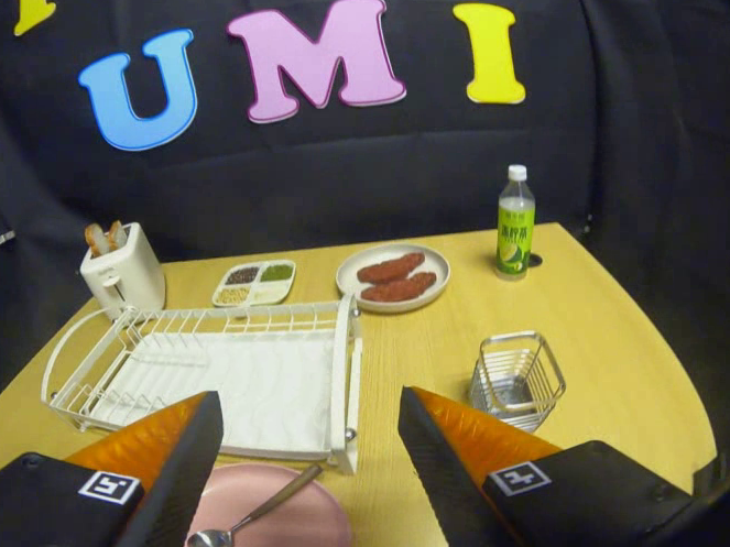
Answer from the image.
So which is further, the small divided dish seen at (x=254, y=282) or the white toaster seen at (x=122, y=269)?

The small divided dish, by depth.

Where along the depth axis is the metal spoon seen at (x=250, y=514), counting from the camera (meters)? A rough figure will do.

About 0.27 m from the camera.

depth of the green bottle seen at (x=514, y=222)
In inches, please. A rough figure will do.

That's 21 in.

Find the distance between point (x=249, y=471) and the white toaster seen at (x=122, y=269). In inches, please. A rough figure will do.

I'd say 17 in.

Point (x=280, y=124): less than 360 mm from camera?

no

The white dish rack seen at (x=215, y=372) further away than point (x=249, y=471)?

yes

